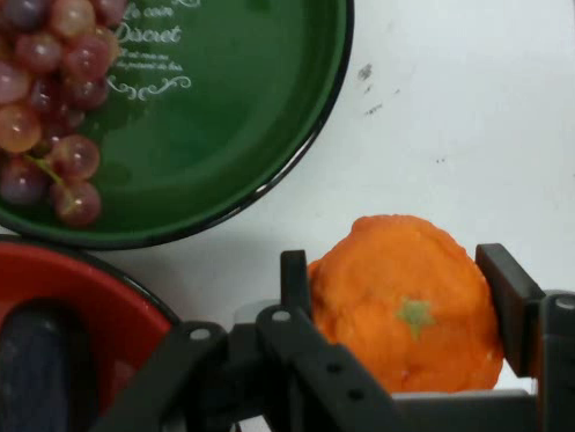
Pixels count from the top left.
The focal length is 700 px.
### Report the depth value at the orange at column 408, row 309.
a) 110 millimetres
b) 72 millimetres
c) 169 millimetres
c)

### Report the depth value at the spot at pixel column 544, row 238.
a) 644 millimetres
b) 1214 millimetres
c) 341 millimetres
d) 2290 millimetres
c)

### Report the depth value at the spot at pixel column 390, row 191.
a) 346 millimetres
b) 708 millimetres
a)

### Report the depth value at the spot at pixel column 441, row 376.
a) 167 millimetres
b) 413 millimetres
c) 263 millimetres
a)

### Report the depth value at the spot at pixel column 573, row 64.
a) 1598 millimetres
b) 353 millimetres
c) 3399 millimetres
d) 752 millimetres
b)

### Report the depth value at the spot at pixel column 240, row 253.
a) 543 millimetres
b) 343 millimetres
b)

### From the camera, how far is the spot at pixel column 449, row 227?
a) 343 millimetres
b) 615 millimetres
a)

